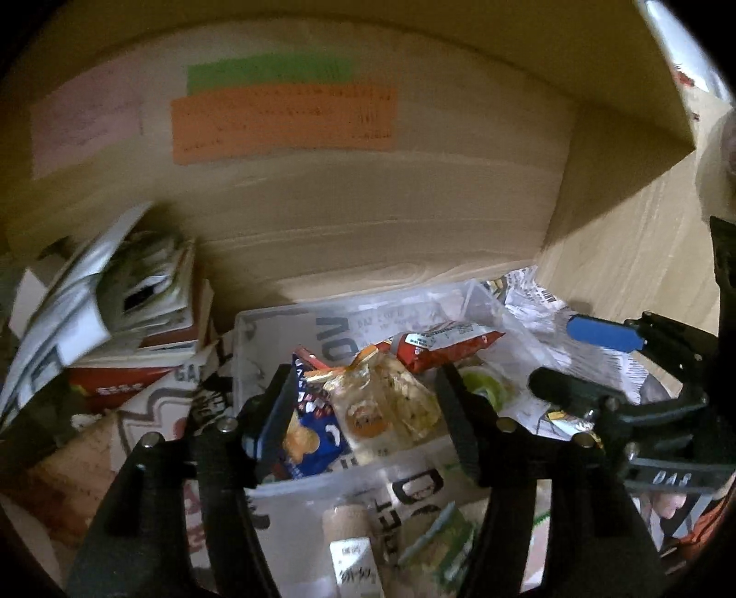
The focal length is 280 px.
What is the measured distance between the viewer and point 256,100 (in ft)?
0.59

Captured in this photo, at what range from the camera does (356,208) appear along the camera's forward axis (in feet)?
0.91

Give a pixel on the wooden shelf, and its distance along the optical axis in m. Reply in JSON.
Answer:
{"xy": [391, 230], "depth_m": 0.309}

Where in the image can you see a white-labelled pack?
(357, 566)

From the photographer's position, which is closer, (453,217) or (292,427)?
(292,427)

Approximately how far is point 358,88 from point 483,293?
0.793ft

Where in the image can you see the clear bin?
(258,322)

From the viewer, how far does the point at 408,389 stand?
8.50 inches

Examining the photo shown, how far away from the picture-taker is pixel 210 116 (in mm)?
172

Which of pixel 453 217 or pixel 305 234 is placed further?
pixel 453 217

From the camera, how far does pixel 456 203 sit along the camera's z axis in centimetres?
31.8

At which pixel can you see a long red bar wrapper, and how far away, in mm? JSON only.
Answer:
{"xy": [451, 345], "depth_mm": 235}

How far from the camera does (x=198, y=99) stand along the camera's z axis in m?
0.16

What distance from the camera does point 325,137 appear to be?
223mm

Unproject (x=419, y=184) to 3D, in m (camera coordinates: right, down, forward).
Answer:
(0.057, -0.122, 0.286)

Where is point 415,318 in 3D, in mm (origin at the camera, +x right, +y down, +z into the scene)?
(63, 28, 365)

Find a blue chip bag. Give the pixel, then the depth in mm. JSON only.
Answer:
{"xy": [313, 437], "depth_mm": 176}

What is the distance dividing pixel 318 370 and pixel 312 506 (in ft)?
0.36

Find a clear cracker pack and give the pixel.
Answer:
[387, 410]

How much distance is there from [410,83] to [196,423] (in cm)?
36.9

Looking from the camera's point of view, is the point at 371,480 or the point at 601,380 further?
the point at 601,380

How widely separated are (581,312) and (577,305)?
0.047ft

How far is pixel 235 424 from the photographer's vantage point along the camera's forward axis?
0.240 ft
